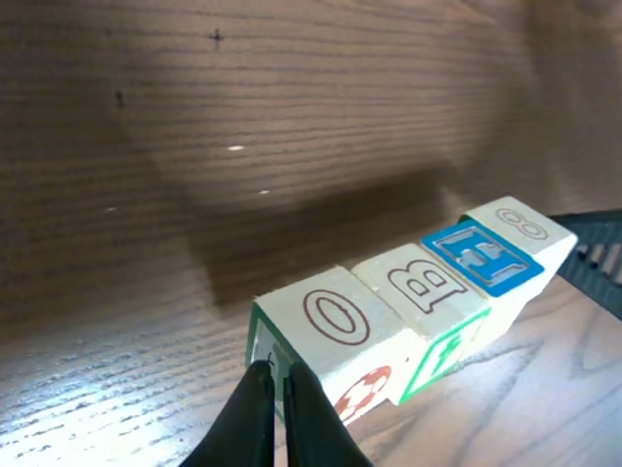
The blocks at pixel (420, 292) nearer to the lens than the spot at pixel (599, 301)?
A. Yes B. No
A
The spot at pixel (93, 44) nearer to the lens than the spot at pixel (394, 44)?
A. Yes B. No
A
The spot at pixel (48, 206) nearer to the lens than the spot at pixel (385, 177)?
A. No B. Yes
B
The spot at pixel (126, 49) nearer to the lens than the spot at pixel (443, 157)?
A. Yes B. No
A
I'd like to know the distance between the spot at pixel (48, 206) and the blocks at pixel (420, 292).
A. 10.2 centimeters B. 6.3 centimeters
A
